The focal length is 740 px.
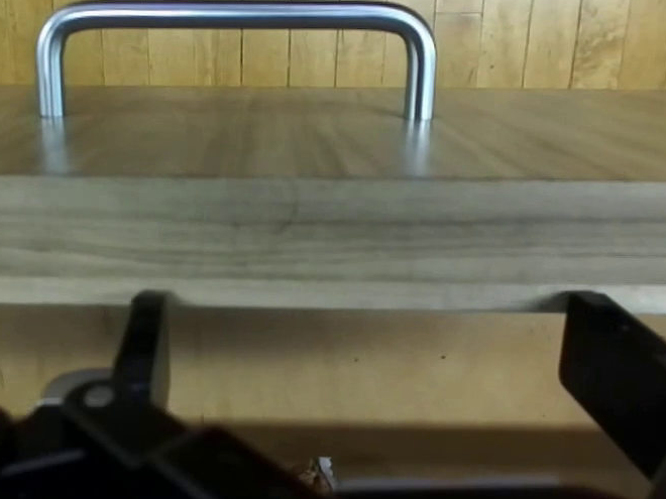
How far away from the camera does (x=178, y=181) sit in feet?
0.495

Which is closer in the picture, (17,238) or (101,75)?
(17,238)

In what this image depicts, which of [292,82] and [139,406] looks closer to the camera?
[139,406]

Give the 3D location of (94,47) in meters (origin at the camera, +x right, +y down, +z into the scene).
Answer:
(-0.301, -0.256, 0.901)

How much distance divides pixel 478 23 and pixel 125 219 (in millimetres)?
861

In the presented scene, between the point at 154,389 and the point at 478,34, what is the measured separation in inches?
35.13

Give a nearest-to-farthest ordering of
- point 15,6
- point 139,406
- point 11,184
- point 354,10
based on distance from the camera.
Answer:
1. point 139,406
2. point 11,184
3. point 354,10
4. point 15,6

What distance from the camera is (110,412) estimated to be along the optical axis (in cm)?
10.8

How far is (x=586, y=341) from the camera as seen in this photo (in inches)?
6.28

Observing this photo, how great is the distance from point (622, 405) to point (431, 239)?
4.7cm

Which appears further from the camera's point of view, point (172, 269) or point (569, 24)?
point (569, 24)

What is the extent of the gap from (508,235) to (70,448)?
0.324 feet

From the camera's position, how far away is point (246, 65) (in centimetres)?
92.7

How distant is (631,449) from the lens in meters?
0.143

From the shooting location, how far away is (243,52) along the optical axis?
0.922m

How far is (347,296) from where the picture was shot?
16.2 centimetres

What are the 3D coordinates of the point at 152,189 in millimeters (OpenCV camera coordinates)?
(-38, -13, 151)

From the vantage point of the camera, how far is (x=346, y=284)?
16.1 cm

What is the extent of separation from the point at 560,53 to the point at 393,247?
2.879ft

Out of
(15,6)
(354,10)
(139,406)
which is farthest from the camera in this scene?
(15,6)

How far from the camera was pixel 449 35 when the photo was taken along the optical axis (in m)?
0.941

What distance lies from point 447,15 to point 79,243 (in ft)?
2.798

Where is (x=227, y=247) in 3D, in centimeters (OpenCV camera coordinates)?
(-2.3, 0.0, 15.6)
